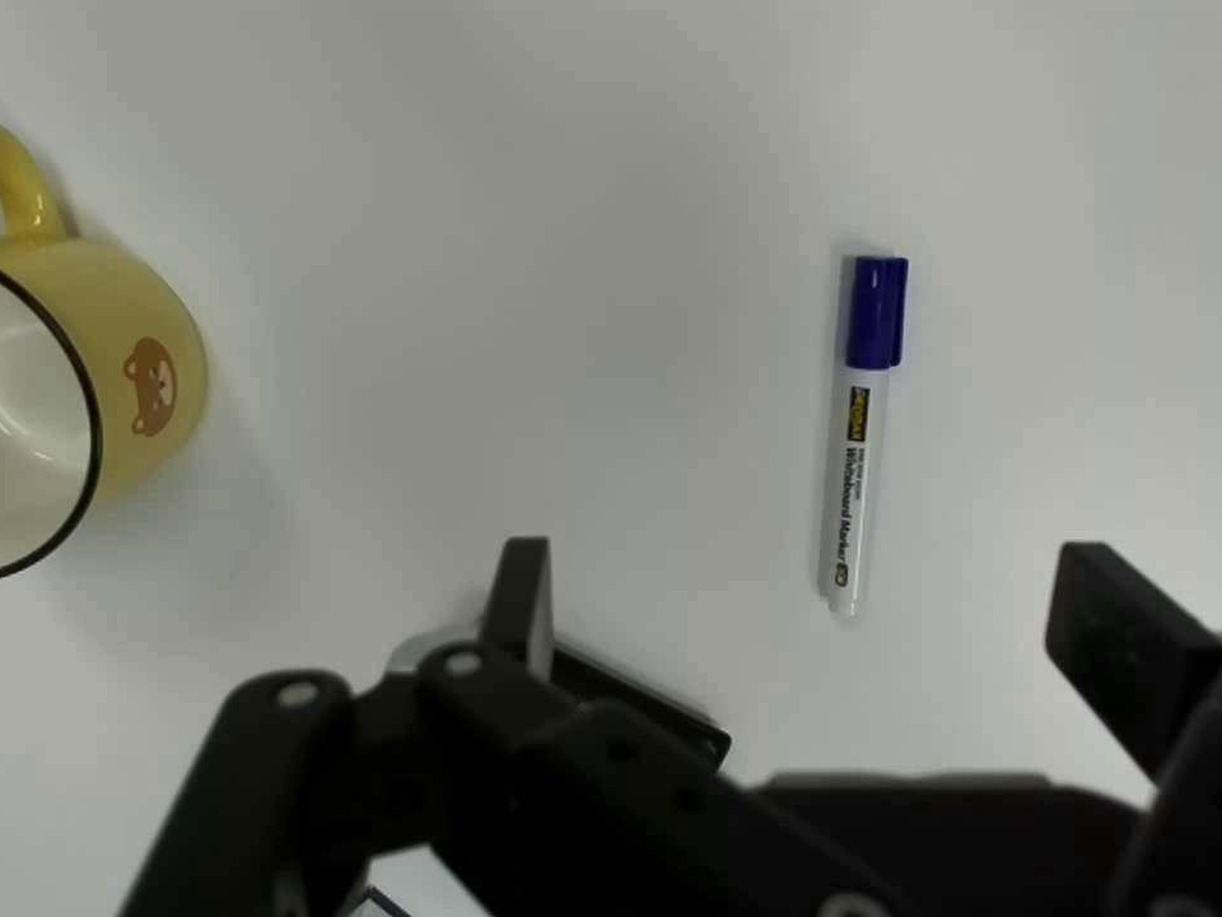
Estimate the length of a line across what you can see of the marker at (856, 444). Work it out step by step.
True size ≈ 13.0 cm
Endpoints: (832, 610), (884, 258)
Size in pixels = √((884 - 832)² + (610 - 258)²) = 356 px
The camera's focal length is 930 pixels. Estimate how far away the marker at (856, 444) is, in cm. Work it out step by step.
Depth = focal length · true size / size in pixels = 930 · 13.0 / 356 = 34.0 cm
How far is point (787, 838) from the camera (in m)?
0.077
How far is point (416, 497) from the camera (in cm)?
34.7
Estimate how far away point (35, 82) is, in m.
0.303
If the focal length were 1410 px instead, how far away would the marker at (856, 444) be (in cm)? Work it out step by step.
Depth = focal length · true size / size in pixels = 1410 · 13.0 / 356 = 51.5 cm
